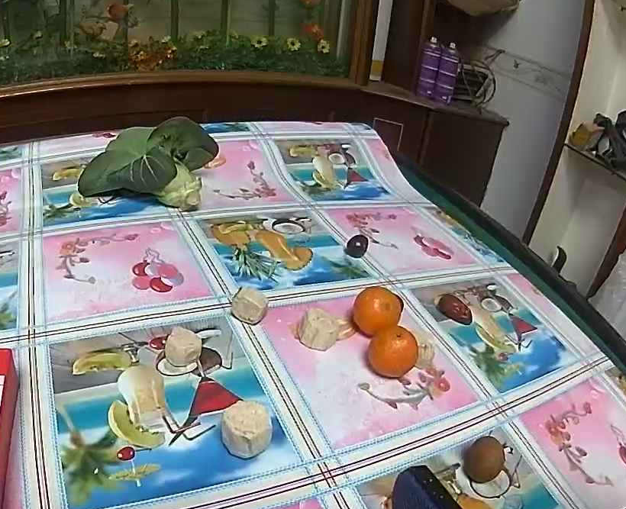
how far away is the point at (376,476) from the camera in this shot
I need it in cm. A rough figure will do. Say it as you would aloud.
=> twenty-three centimetres
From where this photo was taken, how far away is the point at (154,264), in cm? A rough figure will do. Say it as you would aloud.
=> thirty-five centimetres
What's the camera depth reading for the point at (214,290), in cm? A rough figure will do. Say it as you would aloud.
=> thirty-three centimetres
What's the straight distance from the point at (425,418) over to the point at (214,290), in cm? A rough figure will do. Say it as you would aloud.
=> seventeen centimetres
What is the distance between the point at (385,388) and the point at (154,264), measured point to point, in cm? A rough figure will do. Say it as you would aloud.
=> twenty centimetres
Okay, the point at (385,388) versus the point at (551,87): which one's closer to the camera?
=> the point at (385,388)
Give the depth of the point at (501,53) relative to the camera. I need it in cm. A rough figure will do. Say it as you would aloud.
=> one hundred fifty-five centimetres
